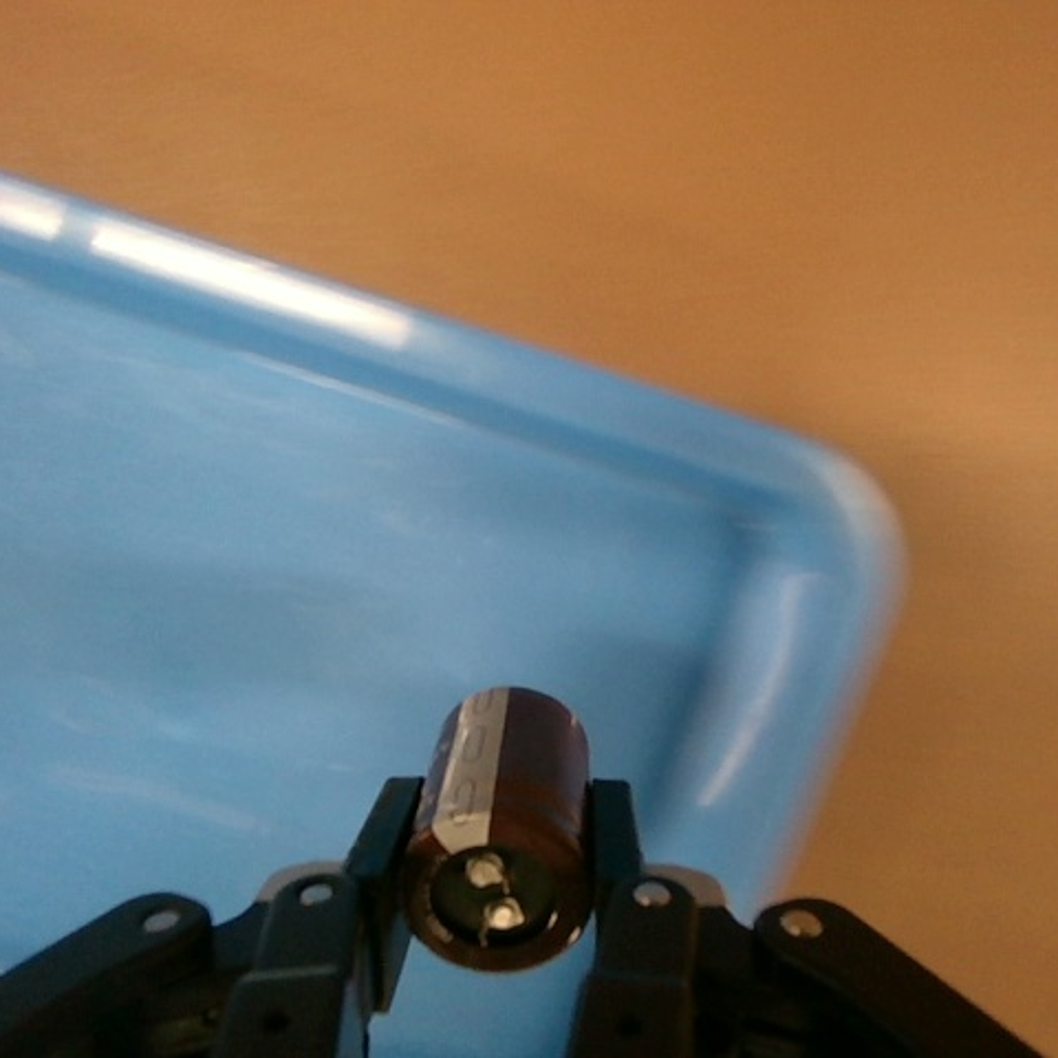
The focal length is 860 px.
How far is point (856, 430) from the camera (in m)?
0.23
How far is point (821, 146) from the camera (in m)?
0.22
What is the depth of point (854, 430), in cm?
23.3
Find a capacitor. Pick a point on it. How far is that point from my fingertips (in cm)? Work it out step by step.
Where the fingertips would meet: at (504, 861), depth: about 16.4 cm
Capacitor: at (499, 829), depth: about 12.7 cm
Ahead = object depth - fingertip depth = 12.7 - 16.4 = -3.7 cm
Right of the fingertips: about 0.2 cm
Down from the fingertips: about -1.9 cm
Distance = sqrt(ahead^2 + right^2 + down^2) = sqrt((-3.7)^2 + 0.2^2 + (-1.9)^2) = 4.2 cm
